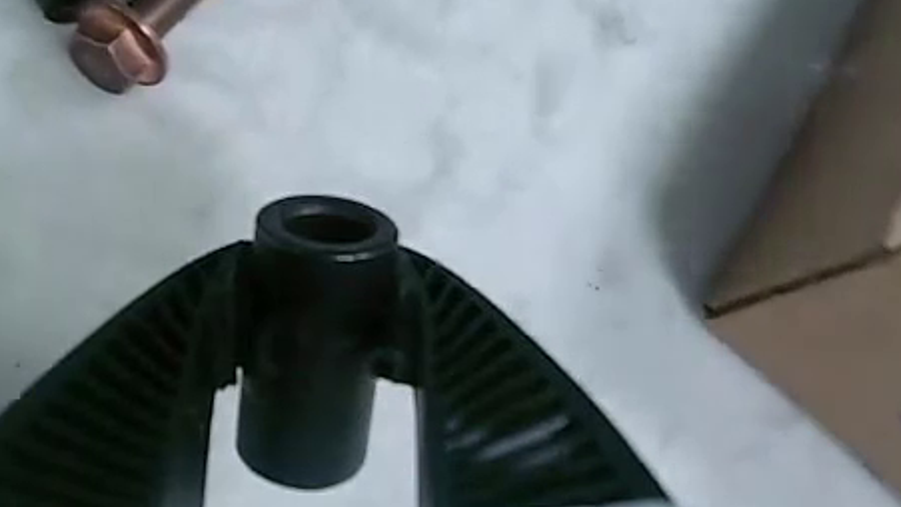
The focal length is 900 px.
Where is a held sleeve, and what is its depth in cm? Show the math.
Pixel: (322, 354)
Edge pixels: (311, 490), (336, 198)
Size in the image = sqrt((336 - 311)^2 + (490 - 198)^2) = 293 px
True size ≈ 4.1 cm
Distance = focal length * true size / size in the image = 900 * 4.1 / 293 = 12.6 cm
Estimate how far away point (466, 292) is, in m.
0.119
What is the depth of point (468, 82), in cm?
20.3
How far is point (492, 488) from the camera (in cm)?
8.5
